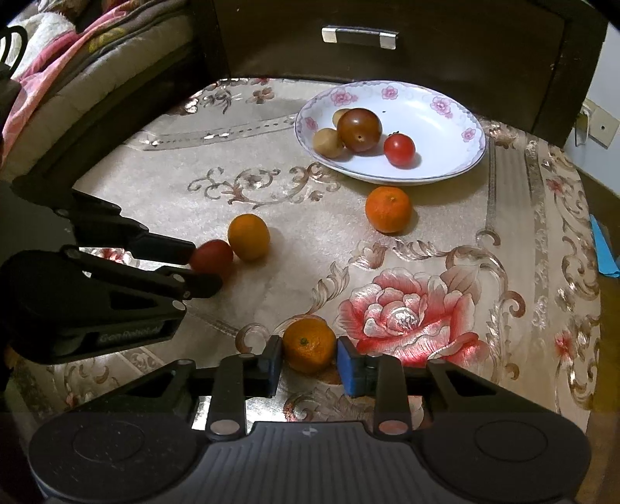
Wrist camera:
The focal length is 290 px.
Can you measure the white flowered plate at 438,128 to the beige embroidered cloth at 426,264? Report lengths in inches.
roughly 6.6 in
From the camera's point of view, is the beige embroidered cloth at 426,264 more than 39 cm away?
no
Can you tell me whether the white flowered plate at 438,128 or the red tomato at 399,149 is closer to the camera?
the red tomato
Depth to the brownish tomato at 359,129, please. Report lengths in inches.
roughly 8.8 in
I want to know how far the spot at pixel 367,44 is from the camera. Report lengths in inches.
roughly 9.7 in
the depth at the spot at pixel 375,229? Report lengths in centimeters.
roughly 21.3 cm
